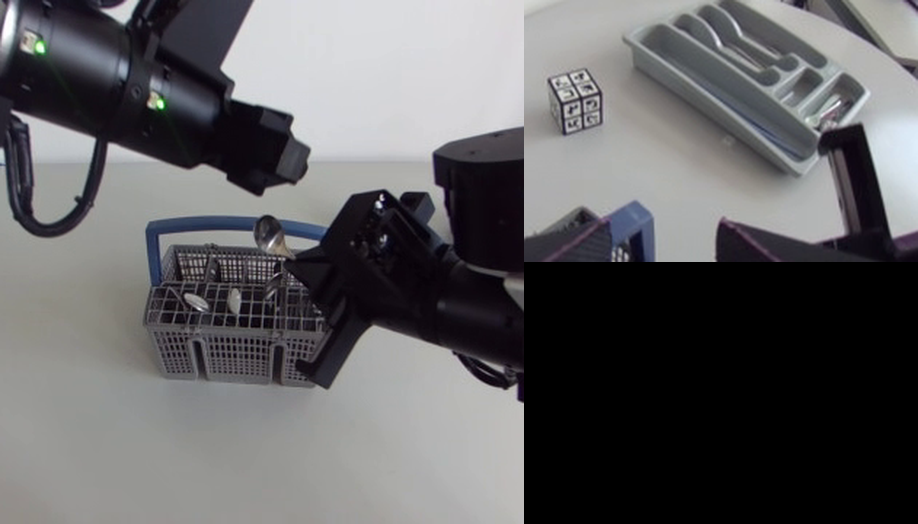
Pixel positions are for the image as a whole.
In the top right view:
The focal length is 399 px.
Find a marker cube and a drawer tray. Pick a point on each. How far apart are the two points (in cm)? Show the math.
Marker cube: pixel (573, 104), depth: about 52.1 cm
Drawer tray: pixel (709, 106), depth: about 56.5 cm
Difference in the image plane: about 18.4 cm
Depth difference = 56.5 - 52.1 = 4.4 cm
Distance = sqrt(difference in the image plane^2 + depth difference^2) = sqrt(18.4^2 + 4.4^2) = 18.9 cm
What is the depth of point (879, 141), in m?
0.61
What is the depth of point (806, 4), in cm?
145.6
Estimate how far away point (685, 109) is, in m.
0.61
